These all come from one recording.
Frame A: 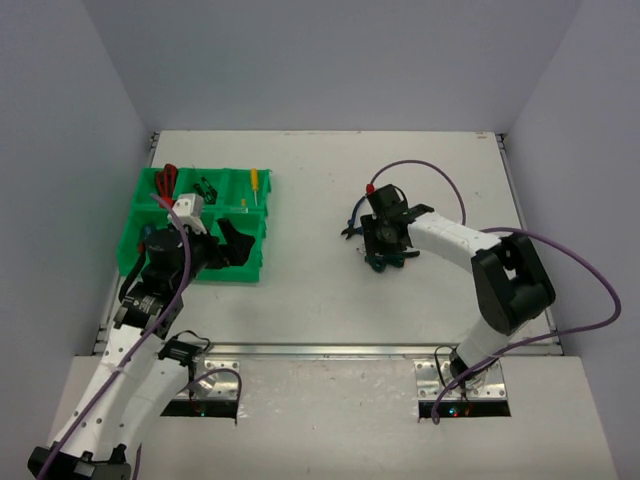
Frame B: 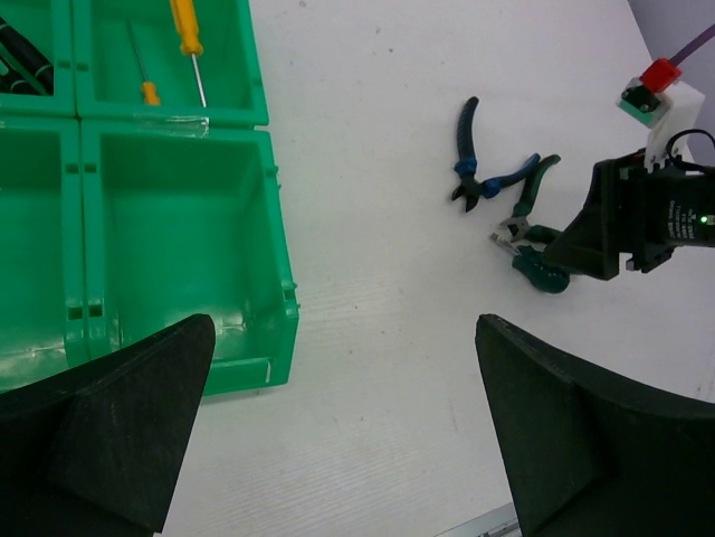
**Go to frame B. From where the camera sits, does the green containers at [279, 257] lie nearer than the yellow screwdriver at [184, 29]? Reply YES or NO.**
YES

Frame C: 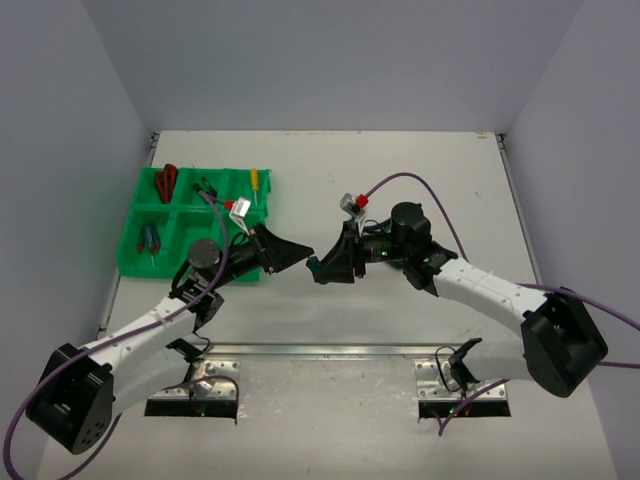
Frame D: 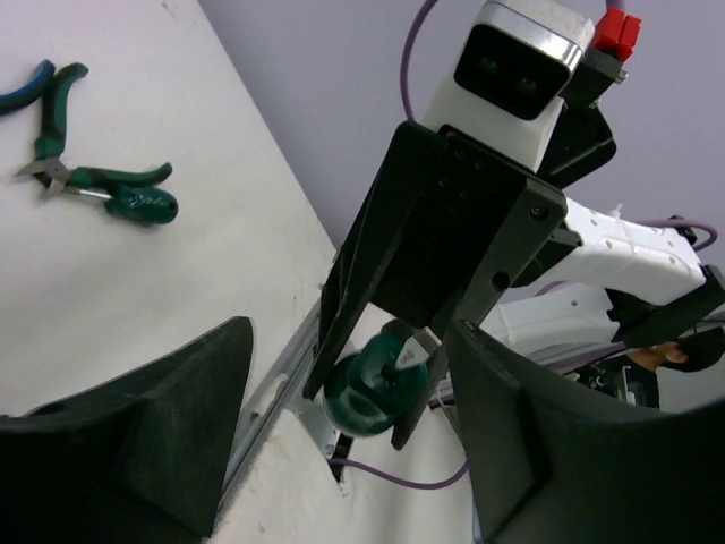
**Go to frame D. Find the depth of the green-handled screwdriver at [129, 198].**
about 37.1 centimetres

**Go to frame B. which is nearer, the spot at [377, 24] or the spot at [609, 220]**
the spot at [609, 220]

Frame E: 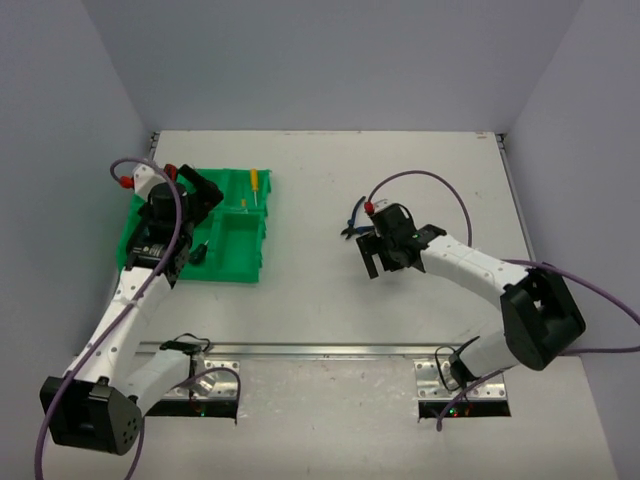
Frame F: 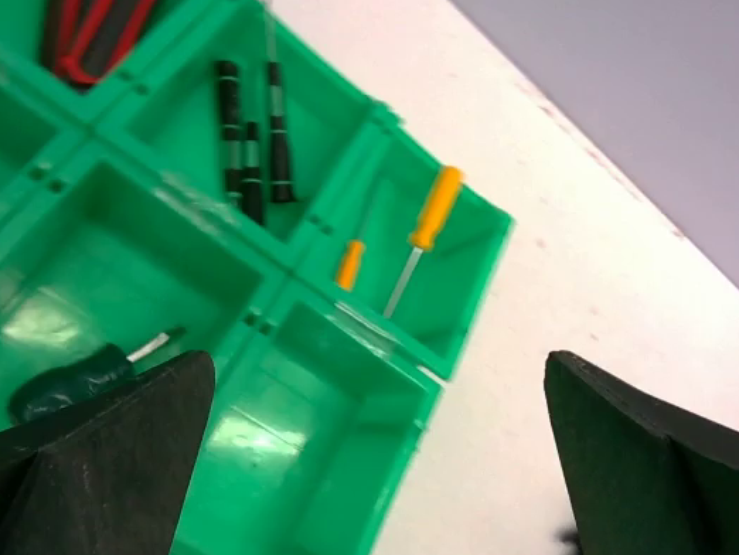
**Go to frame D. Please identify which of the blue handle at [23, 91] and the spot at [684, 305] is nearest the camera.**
the blue handle at [23, 91]

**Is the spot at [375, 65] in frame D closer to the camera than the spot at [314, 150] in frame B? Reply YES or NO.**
NO

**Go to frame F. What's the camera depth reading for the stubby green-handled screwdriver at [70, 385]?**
about 29.5 centimetres

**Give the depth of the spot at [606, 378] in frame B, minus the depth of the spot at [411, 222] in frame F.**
-36.6 centimetres

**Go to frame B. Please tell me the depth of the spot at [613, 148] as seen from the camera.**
about 60.9 centimetres

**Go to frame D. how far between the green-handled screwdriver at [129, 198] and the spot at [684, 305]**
about 51.5 centimetres

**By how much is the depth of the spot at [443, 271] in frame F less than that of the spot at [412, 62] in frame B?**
7.9 centimetres

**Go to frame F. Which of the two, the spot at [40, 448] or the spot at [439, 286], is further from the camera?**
the spot at [439, 286]

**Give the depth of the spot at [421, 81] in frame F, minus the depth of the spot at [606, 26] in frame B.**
-19.7 centimetres

